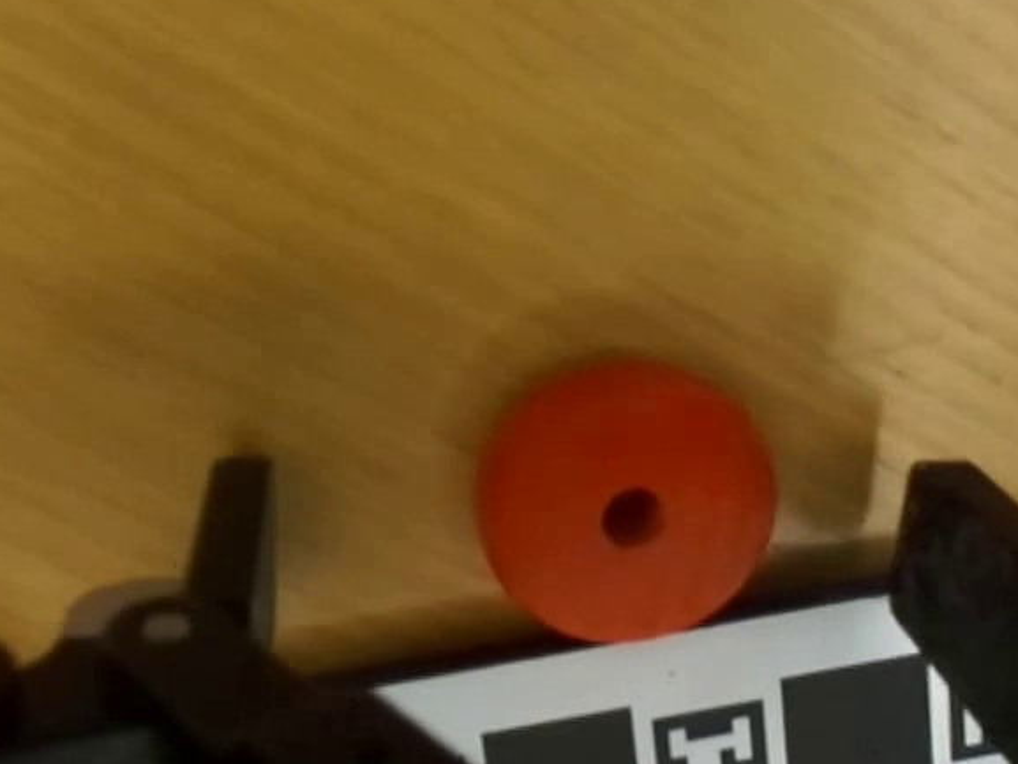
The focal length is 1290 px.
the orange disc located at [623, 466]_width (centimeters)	3.6
